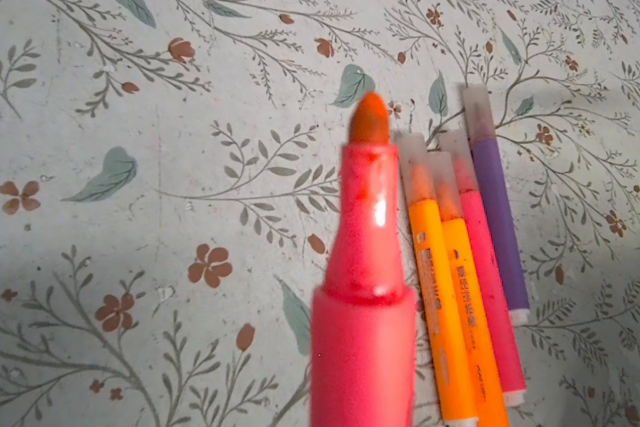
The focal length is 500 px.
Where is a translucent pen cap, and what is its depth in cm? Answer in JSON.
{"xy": [474, 92], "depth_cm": 30.2}
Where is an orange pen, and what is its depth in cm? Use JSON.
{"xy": [494, 426], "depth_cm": 21.5}
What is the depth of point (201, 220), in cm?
19.8
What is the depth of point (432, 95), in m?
0.30
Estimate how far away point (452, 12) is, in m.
0.34
